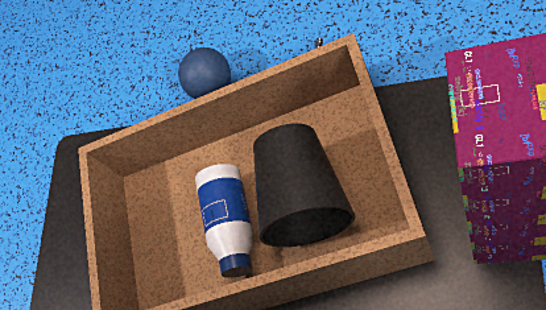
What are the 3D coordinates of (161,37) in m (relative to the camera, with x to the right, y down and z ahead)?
(-0.138, -0.145, 0.742)

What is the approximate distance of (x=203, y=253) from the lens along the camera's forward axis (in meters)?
0.60

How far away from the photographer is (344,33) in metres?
0.65

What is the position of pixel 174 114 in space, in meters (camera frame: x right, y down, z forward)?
(-0.098, -0.040, 0.591)

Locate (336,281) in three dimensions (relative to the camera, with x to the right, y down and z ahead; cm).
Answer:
(5.5, 11.1, 52.7)

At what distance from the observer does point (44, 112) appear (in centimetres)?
76.2

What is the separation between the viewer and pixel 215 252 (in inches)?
21.94

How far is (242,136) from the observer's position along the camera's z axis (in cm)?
64.1

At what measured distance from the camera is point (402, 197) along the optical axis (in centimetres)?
48.2

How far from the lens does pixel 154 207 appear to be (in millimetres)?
642

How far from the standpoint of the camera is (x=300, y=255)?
56.7 centimetres

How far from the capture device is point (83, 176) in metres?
0.60
